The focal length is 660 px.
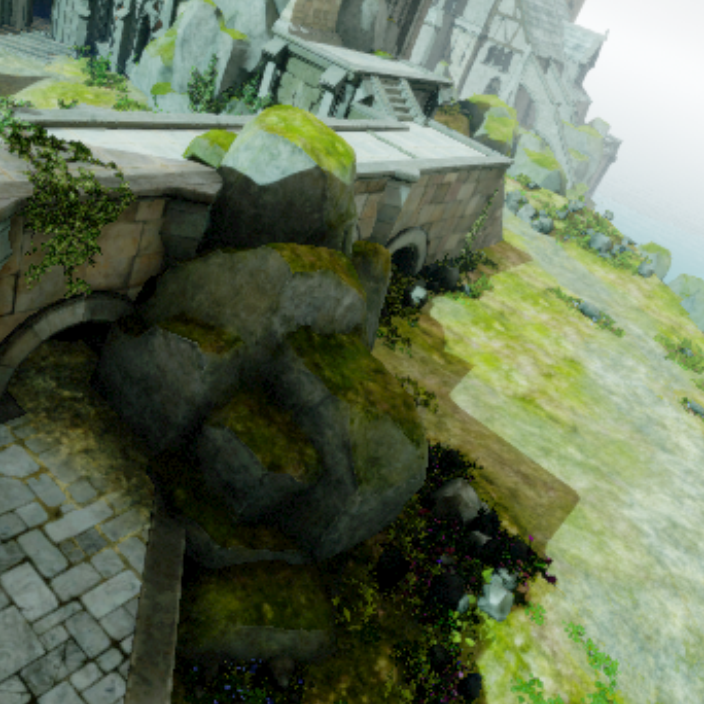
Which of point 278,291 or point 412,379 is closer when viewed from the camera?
point 278,291

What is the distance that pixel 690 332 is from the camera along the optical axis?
34.7 meters

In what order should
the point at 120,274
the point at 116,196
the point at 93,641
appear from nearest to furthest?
the point at 93,641 → the point at 116,196 → the point at 120,274

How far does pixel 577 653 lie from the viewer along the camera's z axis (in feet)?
47.7

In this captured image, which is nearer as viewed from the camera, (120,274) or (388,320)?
(120,274)

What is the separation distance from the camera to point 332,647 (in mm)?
13105

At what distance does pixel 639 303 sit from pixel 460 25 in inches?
1766

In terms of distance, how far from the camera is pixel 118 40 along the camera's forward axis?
34.3 metres

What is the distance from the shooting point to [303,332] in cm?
1369

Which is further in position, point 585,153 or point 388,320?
point 585,153

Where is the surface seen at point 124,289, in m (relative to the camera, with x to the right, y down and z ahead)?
(-5.27, -1.44, 14.63)

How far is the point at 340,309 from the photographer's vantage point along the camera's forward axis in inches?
562

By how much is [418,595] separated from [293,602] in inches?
109

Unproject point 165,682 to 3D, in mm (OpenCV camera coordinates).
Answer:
(-3023, 5308, 10267)

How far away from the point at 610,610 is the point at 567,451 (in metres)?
5.71

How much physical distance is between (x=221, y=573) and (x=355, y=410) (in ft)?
13.6

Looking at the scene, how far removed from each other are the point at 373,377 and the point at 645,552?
9408 mm

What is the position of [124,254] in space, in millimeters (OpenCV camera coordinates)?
(-5037, -2145, 14001)

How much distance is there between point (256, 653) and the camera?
12.4 meters

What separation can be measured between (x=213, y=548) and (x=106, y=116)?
426 inches

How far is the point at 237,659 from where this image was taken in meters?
12.2

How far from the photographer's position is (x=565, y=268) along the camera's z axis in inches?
1417

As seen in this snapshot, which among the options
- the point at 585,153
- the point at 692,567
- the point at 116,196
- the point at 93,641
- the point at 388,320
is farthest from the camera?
the point at 585,153
